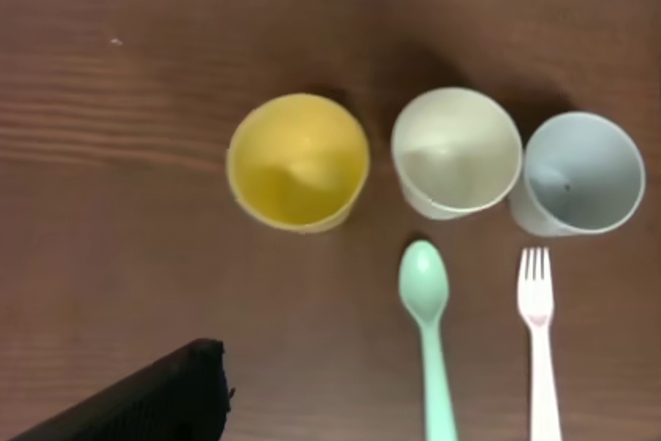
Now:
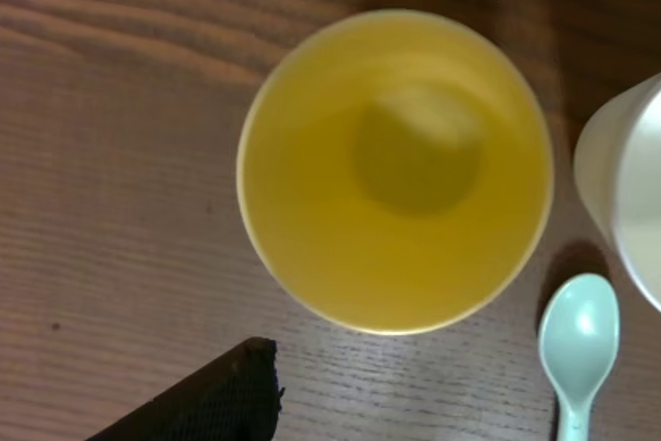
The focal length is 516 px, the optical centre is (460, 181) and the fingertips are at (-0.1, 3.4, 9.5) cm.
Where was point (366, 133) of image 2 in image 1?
[283, 185]
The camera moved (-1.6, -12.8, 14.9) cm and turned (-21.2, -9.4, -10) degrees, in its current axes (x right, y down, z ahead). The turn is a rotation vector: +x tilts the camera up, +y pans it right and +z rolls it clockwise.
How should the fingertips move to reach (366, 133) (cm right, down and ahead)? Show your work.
Same point in image 1: (283, 185)
Lens distortion: small
Corrected for the turn = (283, 185) rotated by (21.2, 9.4, 10) degrees = (383, -35)
Shift in y = -35 − 133 = -168 px
Pixels from centre = -35 − 181 = -216 px
Depth = (focal length × move down − pixels from centre × move ahead) ÷ shift = (516 × (-12.8) − (-216) × 14.9) ÷ (-168) = (-6604.8 − (-3218.4)) ÷ (-168) = -3386.4 ÷ (-168) = 20.2 cm
Right of the camera = (x − centre x) × depth ÷ focal length = (366 − 460) × 20.2 ÷ 516 = -3.7 cm
Down from the camera = (y − centre y) × depth ÷ focal length = (133 − 181) × 20.2 ÷ 516 = -1.9 cm
From the fingertips = (right, down, depth) − fingertips = (-3.7, -1.9, 20.2) − (-0.1, 3.4, 9.5) = (-3.6, -5.3, 10.7) cm
If I closed now, would that point be between the fingertips? no
